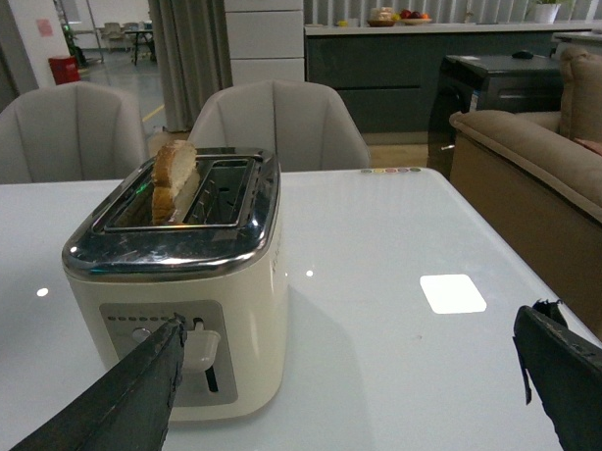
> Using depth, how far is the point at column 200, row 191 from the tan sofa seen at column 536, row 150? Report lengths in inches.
47.9
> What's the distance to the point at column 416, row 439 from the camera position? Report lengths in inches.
13.4
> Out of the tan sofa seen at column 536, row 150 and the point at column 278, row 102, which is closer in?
point at column 278, row 102
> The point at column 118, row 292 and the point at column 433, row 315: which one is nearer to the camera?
point at column 118, row 292
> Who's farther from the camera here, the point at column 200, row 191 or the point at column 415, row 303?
point at column 415, row 303
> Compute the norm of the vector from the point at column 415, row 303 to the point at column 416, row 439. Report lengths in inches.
7.3
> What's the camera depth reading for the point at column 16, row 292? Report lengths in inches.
20.9
